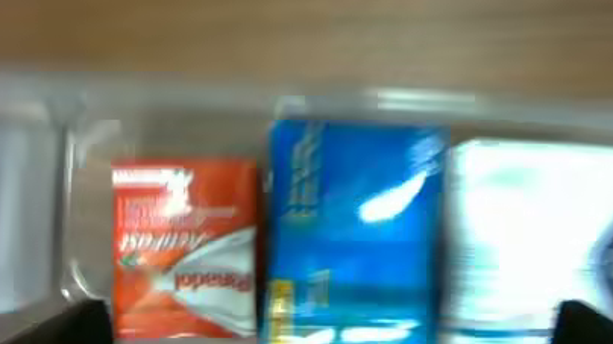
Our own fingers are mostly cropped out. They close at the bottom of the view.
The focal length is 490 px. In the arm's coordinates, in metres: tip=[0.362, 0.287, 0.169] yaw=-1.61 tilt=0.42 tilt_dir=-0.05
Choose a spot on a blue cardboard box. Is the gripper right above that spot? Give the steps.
Blue cardboard box: at (352, 241)
Spot straight below the gripper: (325, 220)
Error right in the image ≈ 0.012 m
Error up in the image ≈ -0.010 m
Image right, in the arm's axes = (cos(yaw), sin(yaw)) = (cos(-1.61), sin(-1.61)) = (-0.039, -0.999)
Image up, in the arm's axes = (-sin(yaw), cos(yaw)) = (0.999, -0.039)
Move = error right * image right + error up * image up = 0.012 * (-0.039, -0.999) + (-0.010) * (0.999, -0.039) = (-0.010, -0.012) m
Target = tip + move = (0.362, 0.287) + (-0.010, -0.012) = (0.352, 0.275) m
Length of the move = sqrt((-0.010)^2 + (-0.012)^2) = 0.016 m
Lined up (within 0.02 m)? 0.016 < 0.02, so yes
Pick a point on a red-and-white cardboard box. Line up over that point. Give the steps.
Red-and-white cardboard box: at (185, 249)
Spot straight below the gripper: (325, 220)
Error right in the image ≈ -0.067 m
Error up in the image ≈ -0.014 m
Image right, in the arm's axes = (cos(yaw), sin(yaw)) = (cos(-1.61), sin(-1.61)) = (-0.039, -0.999)
Image up, in the arm's axes = (-sin(yaw), cos(yaw)) = (0.999, -0.039)
Move = error right * image right + error up * image up = -0.067 * (-0.039, -0.999) + (-0.014) * (0.999, -0.039) = (-0.011, 0.067) m
Target = tip + move = (0.362, 0.287) + (-0.011, 0.067) = (0.351, 0.354) m
Length of the move = sqrt((-0.011)^2 + 0.067^2) = 0.068 m
Already lined up (within 0.02 m)? 0.068 >= 0.02, so no
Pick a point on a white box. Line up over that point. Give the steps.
White box: at (534, 249)
Spot straight below the gripper: (325, 220)
Error right in the image ≈ 0.095 m
Error up in the image ≈ -0.011 m
Image right, in the arm's axes = (cos(yaw), sin(yaw)) = (cos(-1.61), sin(-1.61)) = (-0.039, -0.999)
Image up, in the arm's axes = (-sin(yaw), cos(yaw)) = (0.999, -0.039)
Move = error right * image right + error up * image up = 0.095 * (-0.039, -0.999) + (-0.011) * (0.999, -0.039) = (-0.015, -0.094) m
Target = tip + move = (0.362, 0.287) + (-0.015, -0.094) = (0.347, 0.193) m
Length of the move = sqrt((-0.015)^2 + (-0.094)^2) = 0.095 m
Already lined up (within 0.02 m)? 0.095 >= 0.02, so no
